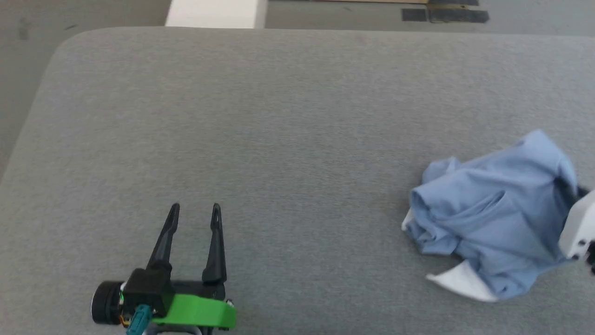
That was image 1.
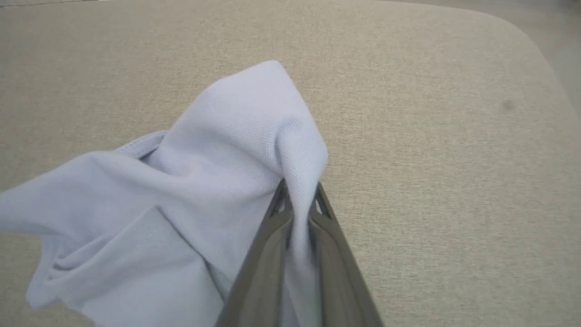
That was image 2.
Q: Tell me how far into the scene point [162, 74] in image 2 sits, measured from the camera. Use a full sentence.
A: The z-distance from the camera to point [162, 74] in image 2 is 23.7 cm.
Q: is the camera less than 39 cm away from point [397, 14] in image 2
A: yes
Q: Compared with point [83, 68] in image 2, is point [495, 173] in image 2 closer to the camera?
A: yes
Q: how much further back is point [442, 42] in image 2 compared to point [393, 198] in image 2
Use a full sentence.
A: Point [442, 42] in image 2 is more remote from the camera than point [393, 198] in image 2 by 7.7 cm.
